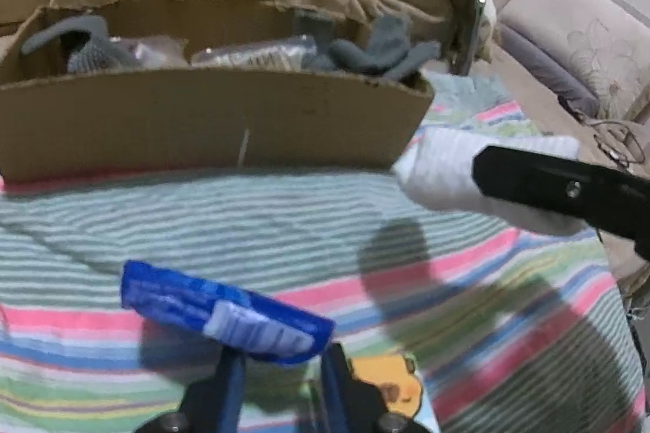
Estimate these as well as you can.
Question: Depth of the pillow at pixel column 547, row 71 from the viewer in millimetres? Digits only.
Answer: 828

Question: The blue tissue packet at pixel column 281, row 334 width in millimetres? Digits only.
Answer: 17

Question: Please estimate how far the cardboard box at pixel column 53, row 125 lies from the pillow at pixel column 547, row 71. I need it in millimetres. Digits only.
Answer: 1334

